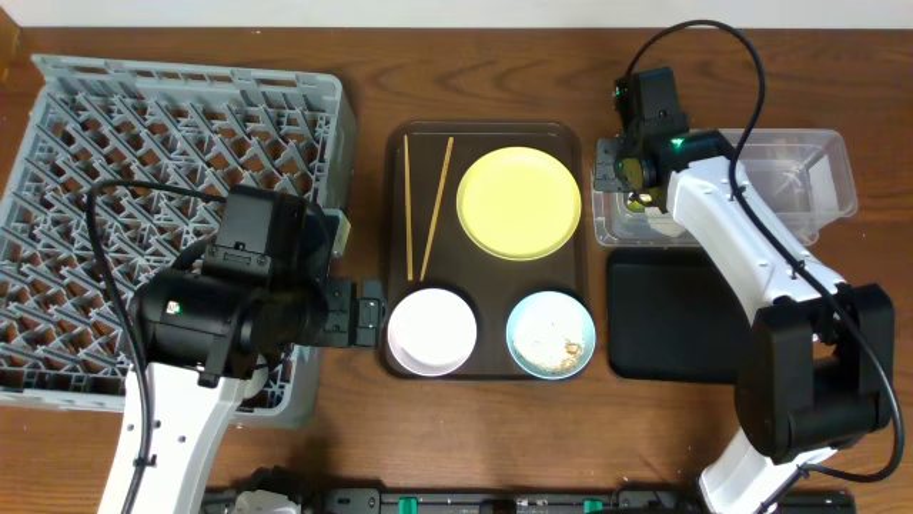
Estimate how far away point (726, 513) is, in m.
0.64
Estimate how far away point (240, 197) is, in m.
0.47
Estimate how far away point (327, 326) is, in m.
0.59
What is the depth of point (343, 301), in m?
0.58
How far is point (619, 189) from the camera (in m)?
0.80
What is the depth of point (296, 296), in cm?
53.8
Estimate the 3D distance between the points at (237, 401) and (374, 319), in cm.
17.9
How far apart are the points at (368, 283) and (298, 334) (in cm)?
8.6
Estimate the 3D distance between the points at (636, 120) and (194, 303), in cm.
47.8
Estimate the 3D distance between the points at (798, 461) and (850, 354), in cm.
9.7
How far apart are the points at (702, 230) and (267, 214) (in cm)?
36.8
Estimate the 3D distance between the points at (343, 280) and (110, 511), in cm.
25.7
